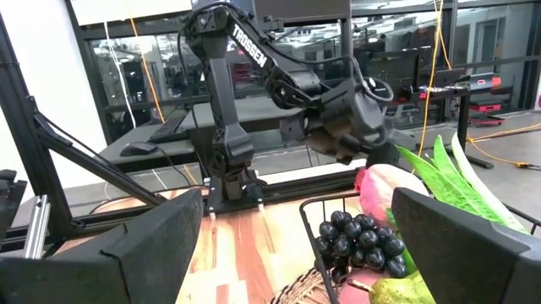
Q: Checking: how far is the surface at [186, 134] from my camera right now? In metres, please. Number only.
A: 1.02
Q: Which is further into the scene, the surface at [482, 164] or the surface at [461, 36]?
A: surface at [461, 36]
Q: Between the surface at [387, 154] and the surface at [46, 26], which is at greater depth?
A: surface at [46, 26]
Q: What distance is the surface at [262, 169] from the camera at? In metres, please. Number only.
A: 3.06
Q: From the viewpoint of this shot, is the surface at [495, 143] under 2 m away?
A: no
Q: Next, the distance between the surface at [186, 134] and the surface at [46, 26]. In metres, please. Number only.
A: 2.83
